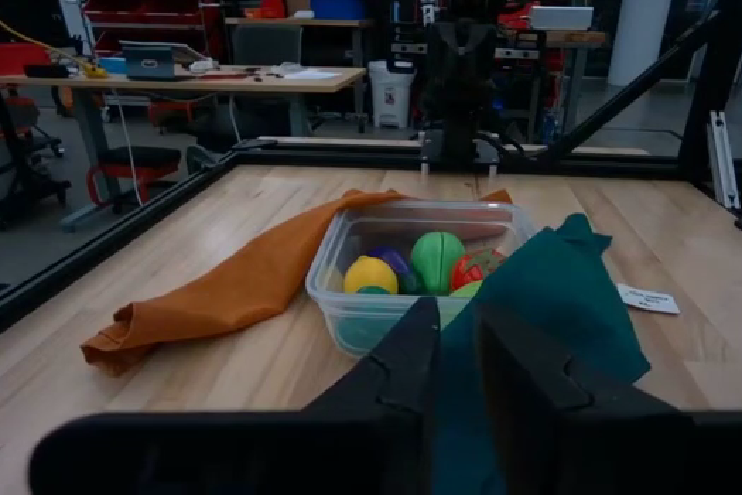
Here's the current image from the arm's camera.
<question>Does the teal cloth at pixel [549, 284] appear on the left or right relative to the tool tip?</question>
<answer>My answer: right.</answer>
<question>Please estimate how far the orange cloth at pixel [225, 301] lies ahead of the gripper tips along its pointing axis. No need to be exact.</question>
<answer>25 centimetres from the fingertips.</answer>
<question>Looking at the image, how far left or right of the fingertips is the orange cloth at pixel [225, 301]? No need to be exact.</question>
<answer>Approximately 17 centimetres left.</answer>
<question>How much distance separates the camera from the teal cloth at pixel [549, 284]? No need to be exact.</question>
<answer>28 centimetres.</answer>
